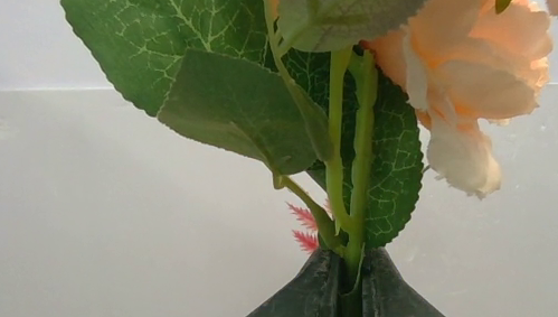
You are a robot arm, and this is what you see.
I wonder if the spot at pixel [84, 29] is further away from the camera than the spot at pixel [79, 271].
No
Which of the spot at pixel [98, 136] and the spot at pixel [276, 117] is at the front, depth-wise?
spot at pixel [276, 117]
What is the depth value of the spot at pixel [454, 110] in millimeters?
87
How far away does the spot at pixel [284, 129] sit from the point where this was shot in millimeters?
101
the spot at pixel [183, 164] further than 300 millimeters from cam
Yes
